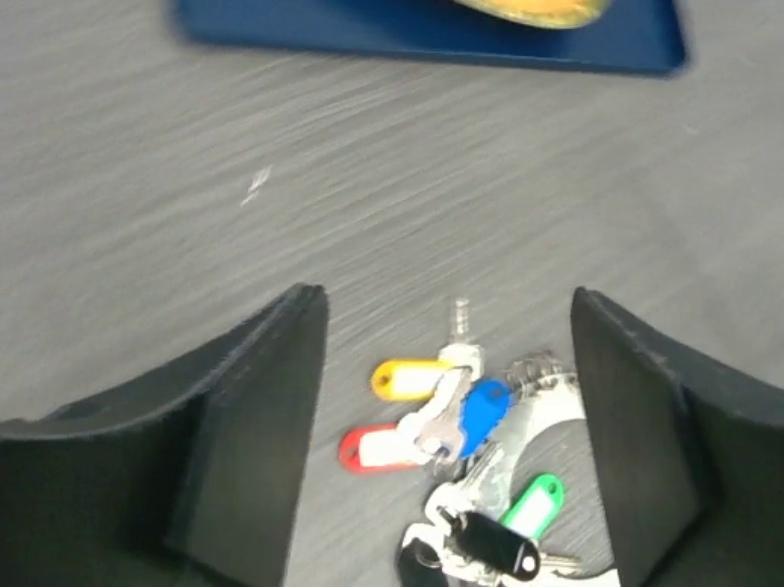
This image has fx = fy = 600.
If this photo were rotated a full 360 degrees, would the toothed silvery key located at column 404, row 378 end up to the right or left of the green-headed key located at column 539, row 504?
left
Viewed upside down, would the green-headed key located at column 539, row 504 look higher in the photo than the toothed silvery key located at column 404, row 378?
yes
